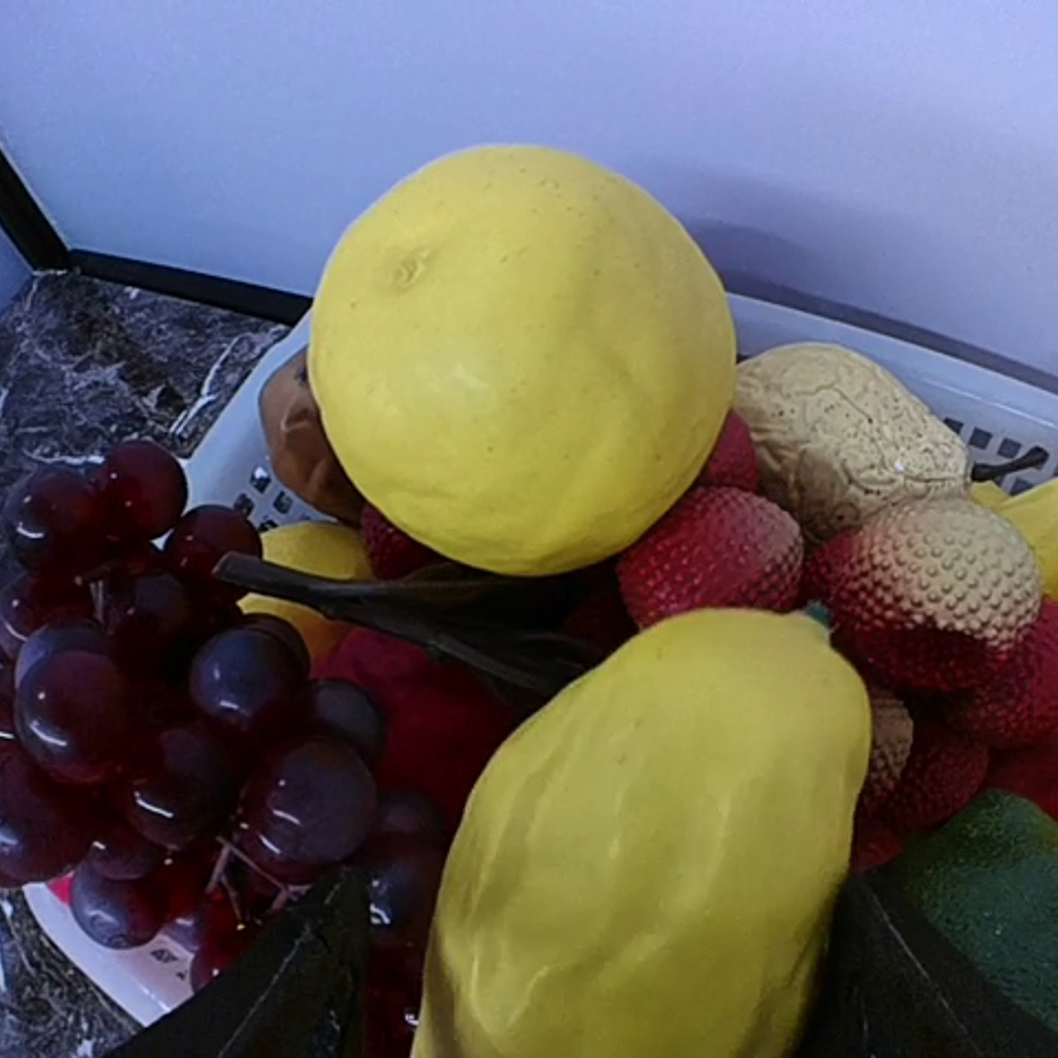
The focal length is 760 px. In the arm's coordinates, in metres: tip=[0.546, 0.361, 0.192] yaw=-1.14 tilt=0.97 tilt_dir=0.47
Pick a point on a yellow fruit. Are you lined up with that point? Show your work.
Yellow fruit: at (644, 860)
Spot straight below the gripper: (604, 913)
Gap right in the image ≈ 0.006 m
Gap up in the image ≈ 0.006 m
Image right, in the arm's axes = (cos(yaw), sin(yaw)) = (cos(-1.14), sin(-1.14)) = (0.418, -0.909)
Image up, in the arm's axes = (-sin(yaw), cos(yaw)) = (0.909, 0.418)
Move = gap right * image right + gap up * image up = 0.006 * (0.418, -0.909) + 0.006 * (0.909, 0.418) = (0.008, -0.003) m
Target = tip + move = (0.546, 0.361) + (0.008, -0.003) = (0.554, 0.358) m
Distance to move = sqrt(0.008^2 + (-0.003)^2) = 0.009 m
Lined up (within 0.02 m)? 0.009 < 0.02, so yes
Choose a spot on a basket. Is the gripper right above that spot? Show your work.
Basket: at (984, 393)
Spot straight below the gripper: (604, 913)
Gap right in the image ≈ 0.116 m
Gap up in the image ≈ 0.142 m
Image right, in the arm's axes = (cos(yaw), sin(yaw)) = (cos(-1.14), sin(-1.14)) = (0.418, -0.909)
Image up, in the arm's axes = (-sin(yaw), cos(yaw)) = (0.909, 0.418)
Move = gap right * image right + gap up * image up = 0.116 * (0.418, -0.909) + 0.142 * (0.909, 0.418) = (0.178, -0.046) m
Target = tip + move = (0.546, 0.361) + (0.178, -0.046) = (0.724, 0.315) m
Distance to move = sqrt(0.178^2 + (-0.046)^2) = 0.184 m
Lined up (within 0.02 m)? 0.184 >= 0.02, so no
